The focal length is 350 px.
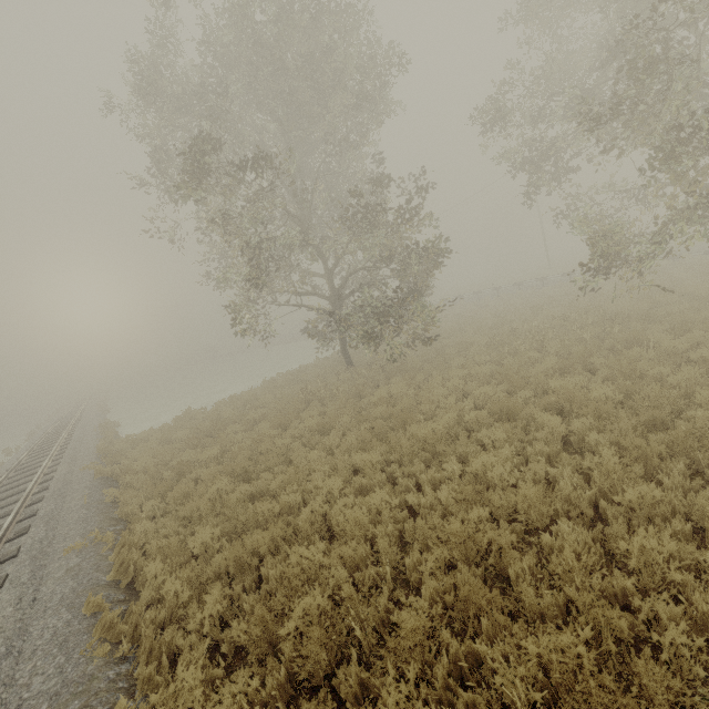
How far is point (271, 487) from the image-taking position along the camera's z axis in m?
8.02

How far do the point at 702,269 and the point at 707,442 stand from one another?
16.1 metres

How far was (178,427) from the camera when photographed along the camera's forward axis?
17.8 metres

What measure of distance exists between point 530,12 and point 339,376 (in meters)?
17.1

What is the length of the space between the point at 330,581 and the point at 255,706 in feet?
4.72

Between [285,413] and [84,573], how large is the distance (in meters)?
7.79

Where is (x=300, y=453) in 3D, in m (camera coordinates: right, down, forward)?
(-1.44, 2.65, 9.47)

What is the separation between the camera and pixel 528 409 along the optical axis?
314 inches

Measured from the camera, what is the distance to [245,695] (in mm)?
4039

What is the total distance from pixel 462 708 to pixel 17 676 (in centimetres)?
559

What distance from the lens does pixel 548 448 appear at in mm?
6355

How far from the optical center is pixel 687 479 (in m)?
5.10

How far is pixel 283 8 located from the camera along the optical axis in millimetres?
12578

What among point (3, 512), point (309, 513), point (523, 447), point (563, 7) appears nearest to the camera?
point (309, 513)

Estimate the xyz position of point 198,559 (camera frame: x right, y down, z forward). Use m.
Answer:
(-2.73, 3.61, 6.23)

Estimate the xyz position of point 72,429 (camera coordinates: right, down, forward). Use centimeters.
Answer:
(-2052, 544, 2580)

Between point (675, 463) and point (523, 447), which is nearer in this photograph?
point (675, 463)

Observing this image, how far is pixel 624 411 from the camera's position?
275 inches

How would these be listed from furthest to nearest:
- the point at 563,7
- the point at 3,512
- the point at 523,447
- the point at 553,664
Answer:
the point at 563,7 → the point at 3,512 → the point at 523,447 → the point at 553,664

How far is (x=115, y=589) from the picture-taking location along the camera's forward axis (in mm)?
6078

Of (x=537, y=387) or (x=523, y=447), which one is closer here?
(x=523, y=447)
